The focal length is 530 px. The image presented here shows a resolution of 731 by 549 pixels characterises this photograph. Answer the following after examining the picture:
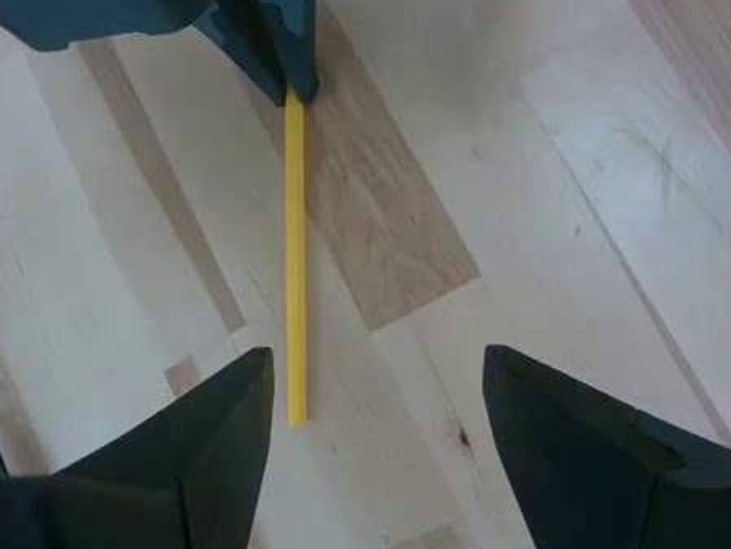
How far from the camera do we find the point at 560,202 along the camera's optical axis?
0.19m

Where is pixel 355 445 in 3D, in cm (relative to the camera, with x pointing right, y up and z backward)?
(-0.4, -6.5, -20.0)

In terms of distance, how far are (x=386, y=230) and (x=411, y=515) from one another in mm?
106

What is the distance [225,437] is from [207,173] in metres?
0.16

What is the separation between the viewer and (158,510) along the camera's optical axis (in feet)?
0.17

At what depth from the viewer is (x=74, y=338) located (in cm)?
22.6

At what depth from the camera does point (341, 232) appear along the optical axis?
203 millimetres

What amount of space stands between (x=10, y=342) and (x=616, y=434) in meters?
0.26

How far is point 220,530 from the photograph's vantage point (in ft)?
0.23

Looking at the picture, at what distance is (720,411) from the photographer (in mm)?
177

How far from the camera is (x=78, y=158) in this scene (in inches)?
8.99

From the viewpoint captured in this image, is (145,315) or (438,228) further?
(145,315)

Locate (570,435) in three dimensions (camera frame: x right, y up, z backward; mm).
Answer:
(29, -23, -76)

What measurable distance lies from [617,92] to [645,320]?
78 mm

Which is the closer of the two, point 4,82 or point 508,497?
point 508,497

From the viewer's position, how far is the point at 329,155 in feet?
0.67

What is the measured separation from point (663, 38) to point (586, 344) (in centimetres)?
10.6

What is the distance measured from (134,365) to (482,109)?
0.573 feet

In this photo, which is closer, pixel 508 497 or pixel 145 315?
pixel 508 497

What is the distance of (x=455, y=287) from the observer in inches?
7.65

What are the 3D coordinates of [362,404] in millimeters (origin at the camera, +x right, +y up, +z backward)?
(-2, -49, -200)
